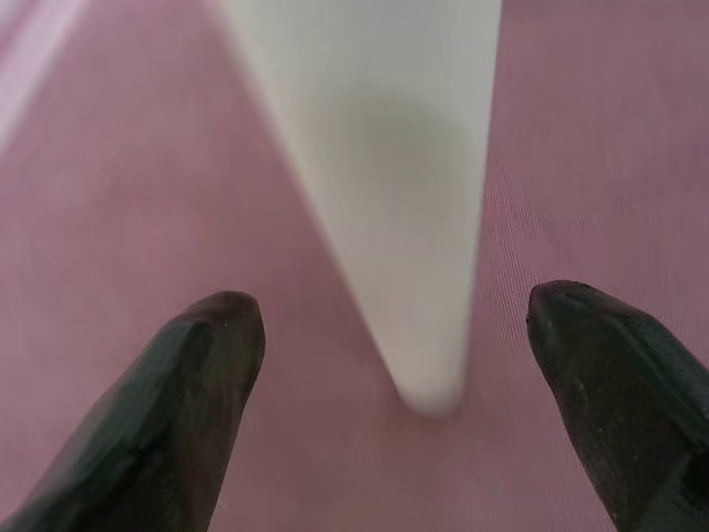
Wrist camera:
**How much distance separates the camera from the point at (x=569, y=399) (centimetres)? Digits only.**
8.3

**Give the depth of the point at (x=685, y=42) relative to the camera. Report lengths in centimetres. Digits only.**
25.3

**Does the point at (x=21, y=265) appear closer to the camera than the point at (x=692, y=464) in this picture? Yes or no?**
No

